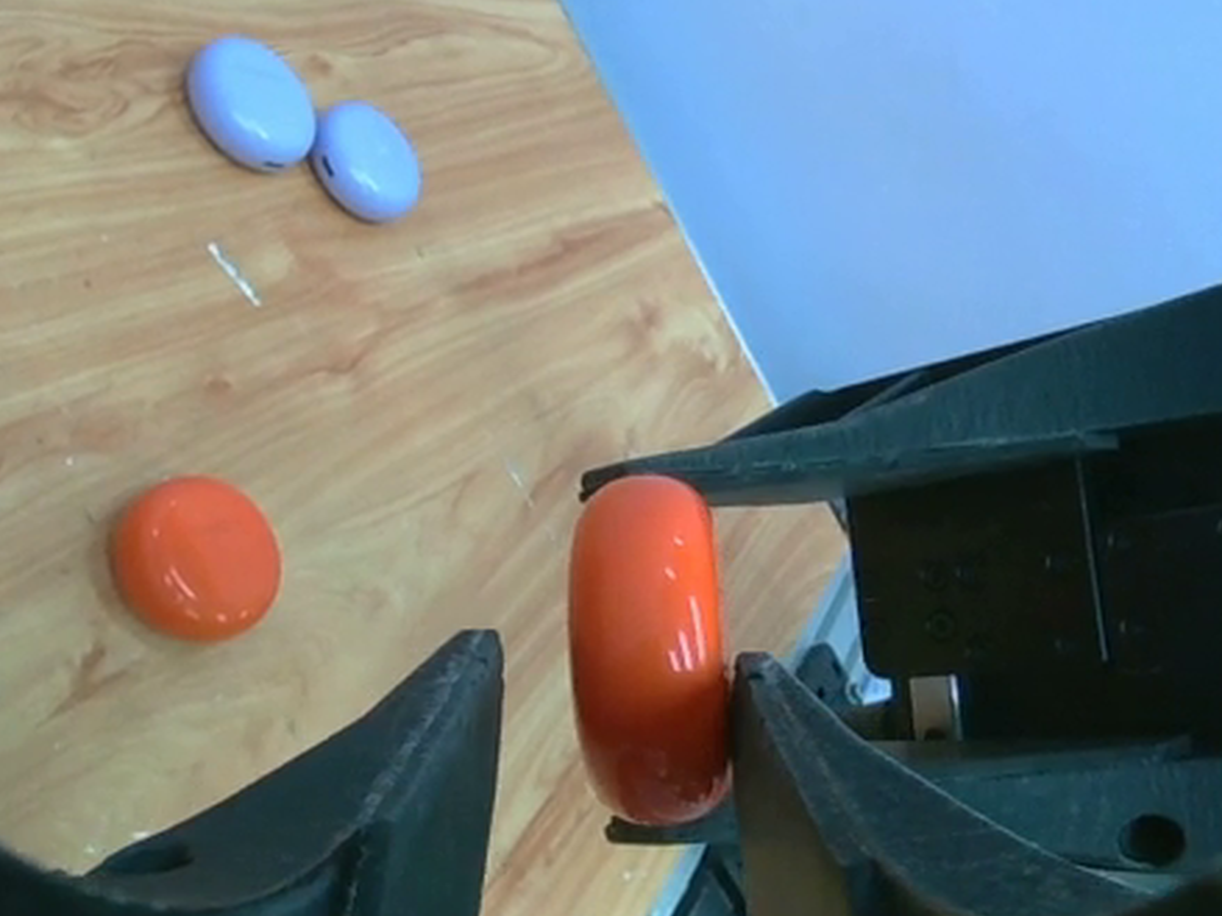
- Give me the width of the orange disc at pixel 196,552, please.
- About 4.7 centimetres
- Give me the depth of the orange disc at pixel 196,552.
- About 30.8 centimetres
